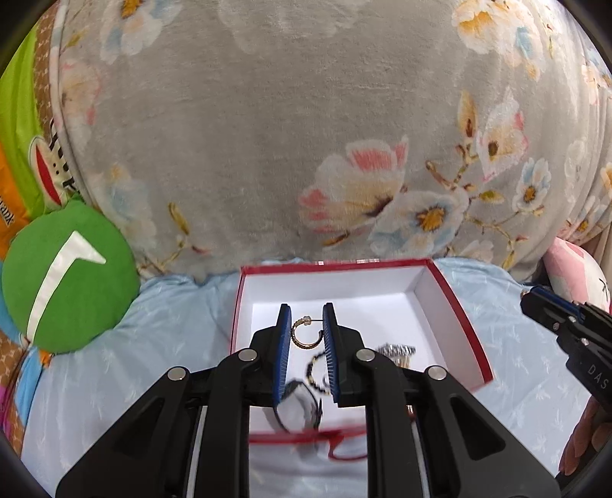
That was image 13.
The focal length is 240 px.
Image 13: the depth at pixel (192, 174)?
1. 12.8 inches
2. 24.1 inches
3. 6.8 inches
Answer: 1.
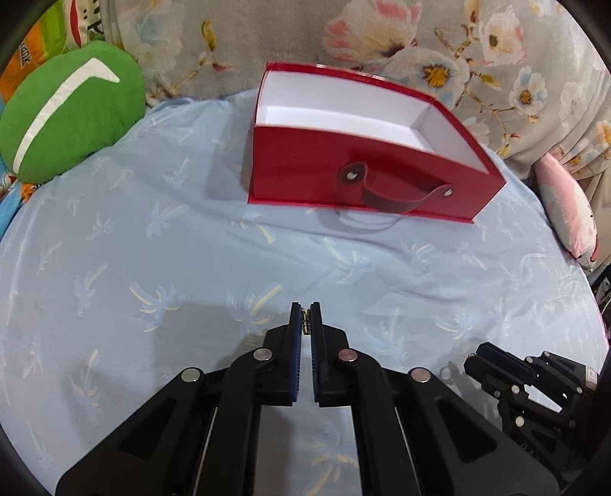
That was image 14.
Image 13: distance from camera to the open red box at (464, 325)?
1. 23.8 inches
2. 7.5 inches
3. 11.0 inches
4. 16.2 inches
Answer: 3.
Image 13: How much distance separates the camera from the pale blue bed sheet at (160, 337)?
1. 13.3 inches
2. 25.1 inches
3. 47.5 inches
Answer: 1.
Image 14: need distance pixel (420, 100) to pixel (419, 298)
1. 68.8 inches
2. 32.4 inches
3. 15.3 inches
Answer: 3.
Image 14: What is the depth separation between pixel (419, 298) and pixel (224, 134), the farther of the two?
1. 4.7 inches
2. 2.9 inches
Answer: 1.
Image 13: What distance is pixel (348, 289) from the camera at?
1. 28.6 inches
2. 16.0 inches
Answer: 2.
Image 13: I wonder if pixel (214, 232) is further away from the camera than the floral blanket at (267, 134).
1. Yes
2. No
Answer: 1.
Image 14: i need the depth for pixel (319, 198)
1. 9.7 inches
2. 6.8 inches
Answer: 1.
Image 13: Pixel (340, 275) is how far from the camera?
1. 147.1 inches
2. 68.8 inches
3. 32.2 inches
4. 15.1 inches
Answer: 4.
